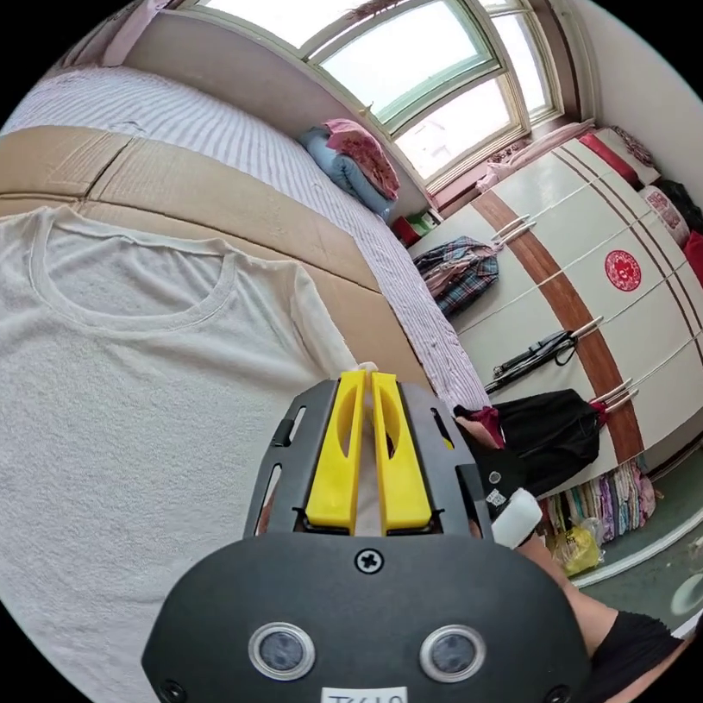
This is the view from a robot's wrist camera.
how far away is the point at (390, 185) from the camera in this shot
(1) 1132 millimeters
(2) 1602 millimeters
2
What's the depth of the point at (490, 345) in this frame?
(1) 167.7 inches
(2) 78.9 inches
2
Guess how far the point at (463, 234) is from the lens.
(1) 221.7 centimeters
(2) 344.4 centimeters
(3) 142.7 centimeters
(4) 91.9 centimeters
1
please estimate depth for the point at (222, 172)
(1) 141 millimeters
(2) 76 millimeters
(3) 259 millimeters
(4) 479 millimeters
4
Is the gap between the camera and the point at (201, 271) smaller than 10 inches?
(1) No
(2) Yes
1
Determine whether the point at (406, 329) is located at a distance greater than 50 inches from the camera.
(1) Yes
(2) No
2
